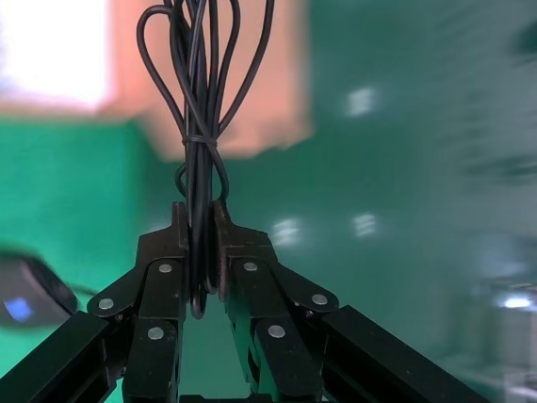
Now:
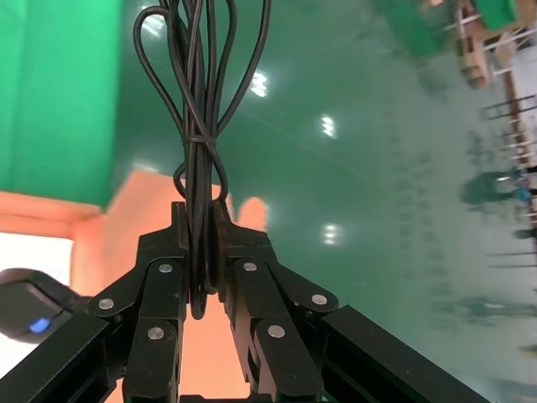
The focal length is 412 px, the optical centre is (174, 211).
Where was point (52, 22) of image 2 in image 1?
out of view
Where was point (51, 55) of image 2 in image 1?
out of view
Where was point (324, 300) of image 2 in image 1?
on the gripper
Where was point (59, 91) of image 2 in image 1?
out of view
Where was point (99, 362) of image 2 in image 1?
on the gripper
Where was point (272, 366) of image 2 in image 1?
on the gripper
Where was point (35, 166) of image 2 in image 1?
out of view
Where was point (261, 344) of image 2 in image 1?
on the gripper
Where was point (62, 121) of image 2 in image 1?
out of view
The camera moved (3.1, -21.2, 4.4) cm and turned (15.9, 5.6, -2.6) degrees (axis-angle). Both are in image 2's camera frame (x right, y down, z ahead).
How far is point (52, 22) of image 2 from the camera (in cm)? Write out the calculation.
In image 1: out of view, so can't triangulate
Depth by eye ≈ 44.4 cm
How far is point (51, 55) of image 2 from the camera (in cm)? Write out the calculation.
In image 1: out of view, so can't triangulate
Depth by eye ≈ 43.6 cm
